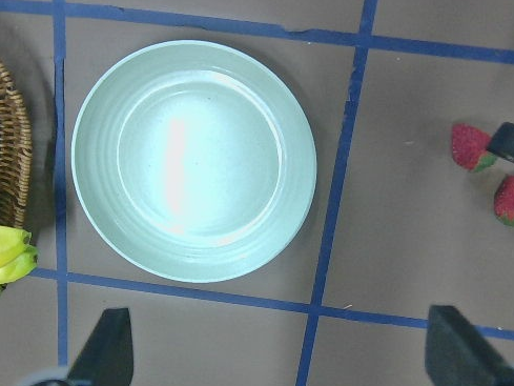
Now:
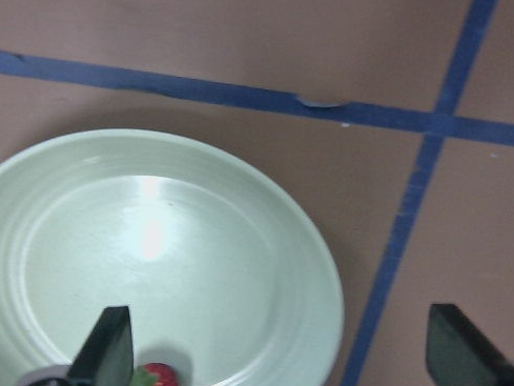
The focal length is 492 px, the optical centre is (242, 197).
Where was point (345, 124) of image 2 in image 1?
[309, 42]
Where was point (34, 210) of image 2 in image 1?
[127, 102]
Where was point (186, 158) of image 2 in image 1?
[218, 62]
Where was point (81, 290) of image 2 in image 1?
[151, 162]
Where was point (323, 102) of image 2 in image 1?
[297, 29]
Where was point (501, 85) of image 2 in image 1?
[399, 13]
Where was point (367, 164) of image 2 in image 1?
[325, 67]
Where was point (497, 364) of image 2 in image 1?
on the gripper
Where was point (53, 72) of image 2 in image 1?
[140, 18]
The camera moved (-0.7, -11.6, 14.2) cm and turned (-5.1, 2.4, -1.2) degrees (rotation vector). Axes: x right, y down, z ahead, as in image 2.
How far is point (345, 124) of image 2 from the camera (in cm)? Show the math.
Match in image 1: (309, 42)
Lens distortion: small
With the camera's turn undone = (309, 42) rotated by (5.1, -2.4, 1.2) degrees = (294, -5)
Parallax in y = -5 - 124 = -129 px
Pixels from centre = -5 - 197 = -202 px
Depth = (focal length · move down - pixels from centre · move ahead) / parallax = (492 · (-11.6) - (-202) · 14.2) / (-129) = (-5707.2 - (-2868.4)) / (-129) = -2838.8 / (-129) = 22.0 cm
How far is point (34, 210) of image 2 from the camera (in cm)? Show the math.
Match in image 1: (127, 102)
Lens distortion: small
With the camera's turn undone = (127, 102) rotated by (5.1, -2.4, 1.2) degrees = (105, 52)
Parallax in y = 52 - 210 = -158 px
Pixels from centre = 52 - 197 = -145 px
Depth = (focal length · move down - pixels from centre · move ahead) / parallax = (492 · (-11.6) - (-145) · 14.2) / (-158) = (-5707.2 - (-2059)) / (-158) = -3648.2 / (-158) = 23.1 cm
